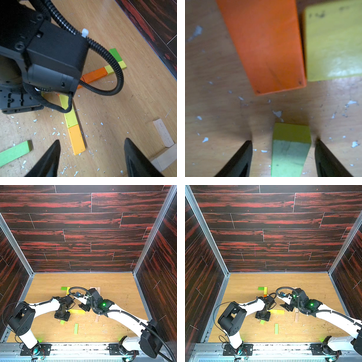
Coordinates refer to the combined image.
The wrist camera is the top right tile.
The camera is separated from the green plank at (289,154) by 77 millimetres.
